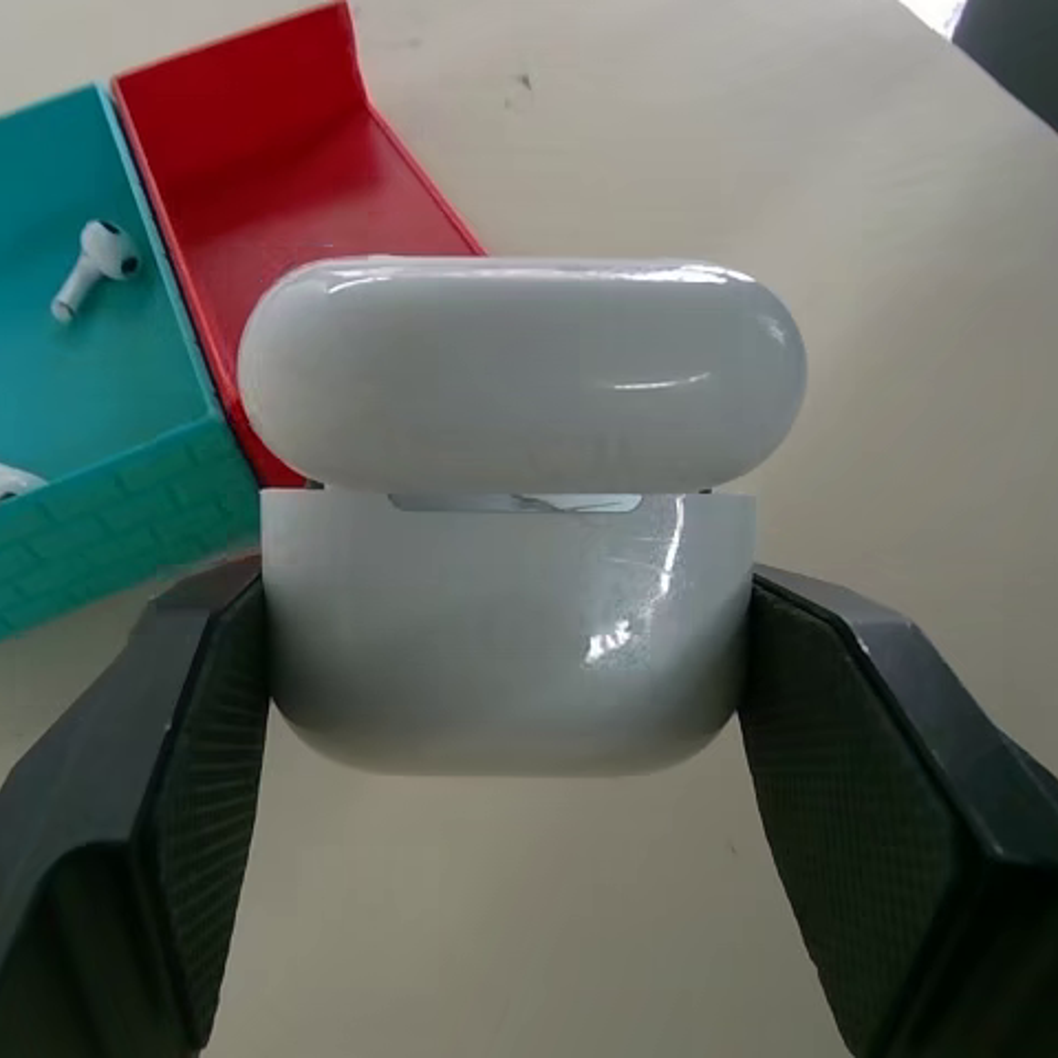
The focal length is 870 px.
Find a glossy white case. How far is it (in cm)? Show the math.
Location: (505, 598)
Endpoints: (272, 631), (744, 636)
Size in pixels = √((744 - 272)² + (636 - 631)²) = 472 px
Real size ≈ 4.8 cm
Depth = focal length × real size / size in pixels = 870 × 4.8 / 472 = 8.8 cm
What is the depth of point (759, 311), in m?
0.079
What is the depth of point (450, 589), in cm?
8.3
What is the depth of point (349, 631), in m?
0.084
